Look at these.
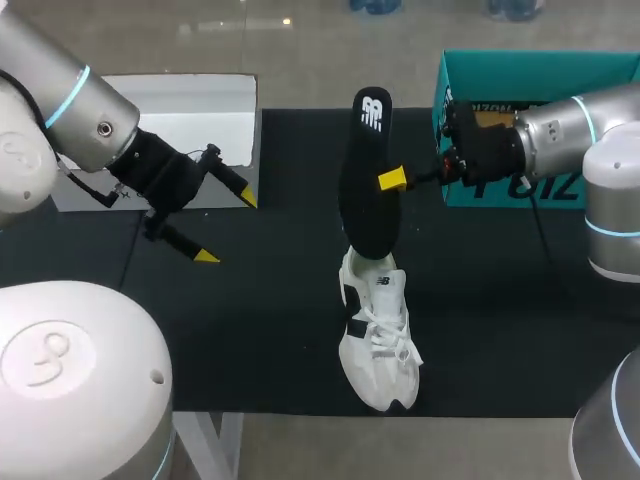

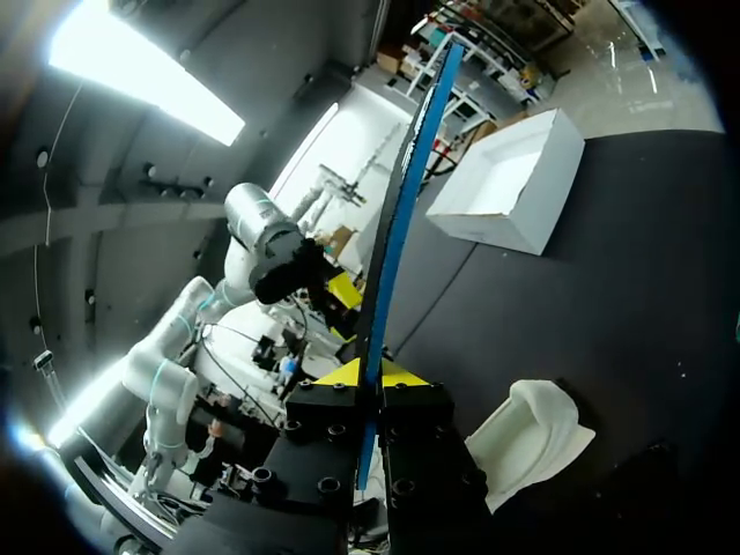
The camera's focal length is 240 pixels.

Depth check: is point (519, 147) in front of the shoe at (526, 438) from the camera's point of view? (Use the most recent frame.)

no

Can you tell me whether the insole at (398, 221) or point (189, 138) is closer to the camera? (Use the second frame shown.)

the insole at (398, 221)

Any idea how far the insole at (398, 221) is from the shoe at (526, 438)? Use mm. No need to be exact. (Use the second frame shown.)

243 mm

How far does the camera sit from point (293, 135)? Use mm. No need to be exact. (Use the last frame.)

4254 mm

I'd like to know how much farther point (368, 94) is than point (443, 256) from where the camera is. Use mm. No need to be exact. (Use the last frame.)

3472 mm

